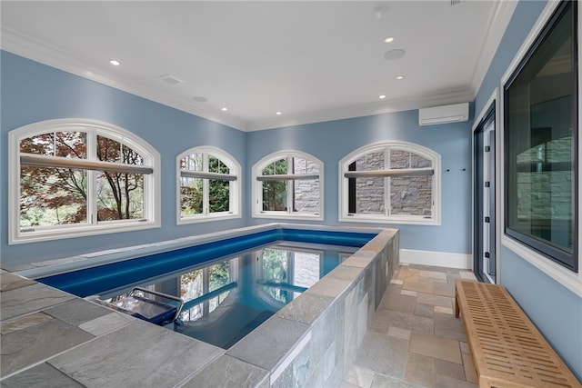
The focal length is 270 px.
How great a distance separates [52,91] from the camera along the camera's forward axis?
331 cm

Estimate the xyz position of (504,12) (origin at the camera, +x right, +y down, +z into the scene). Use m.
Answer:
(1.92, -1.64, 2.39)

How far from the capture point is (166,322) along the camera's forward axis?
2.07 metres

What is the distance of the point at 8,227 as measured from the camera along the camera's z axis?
117 inches

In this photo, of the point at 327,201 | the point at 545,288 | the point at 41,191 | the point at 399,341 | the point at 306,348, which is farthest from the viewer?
the point at 327,201

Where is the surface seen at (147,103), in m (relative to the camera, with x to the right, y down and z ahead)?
(-2.39, -1.52, 4.42)

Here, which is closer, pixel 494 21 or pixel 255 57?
pixel 494 21

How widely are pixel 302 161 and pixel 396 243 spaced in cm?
302

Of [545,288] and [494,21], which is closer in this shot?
[545,288]

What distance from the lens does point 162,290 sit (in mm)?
2805

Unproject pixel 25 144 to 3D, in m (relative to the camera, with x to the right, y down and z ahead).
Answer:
(-3.25, -0.60, 3.24)

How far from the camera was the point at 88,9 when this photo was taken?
257 cm

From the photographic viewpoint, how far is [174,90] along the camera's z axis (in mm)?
4520

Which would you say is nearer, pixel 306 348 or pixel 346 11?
pixel 306 348

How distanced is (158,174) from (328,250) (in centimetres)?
319

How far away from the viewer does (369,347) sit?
212cm

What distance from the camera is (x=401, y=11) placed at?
8.44 ft

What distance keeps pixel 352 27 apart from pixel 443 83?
2.27 m

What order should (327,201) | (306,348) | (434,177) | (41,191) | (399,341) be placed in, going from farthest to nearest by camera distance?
(327,201) > (434,177) > (41,191) > (399,341) > (306,348)

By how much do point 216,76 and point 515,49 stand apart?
11.6 ft

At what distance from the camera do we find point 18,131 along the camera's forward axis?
3.02 m

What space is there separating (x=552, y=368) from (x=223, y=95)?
5047 millimetres

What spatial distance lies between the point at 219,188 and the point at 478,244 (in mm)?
5104
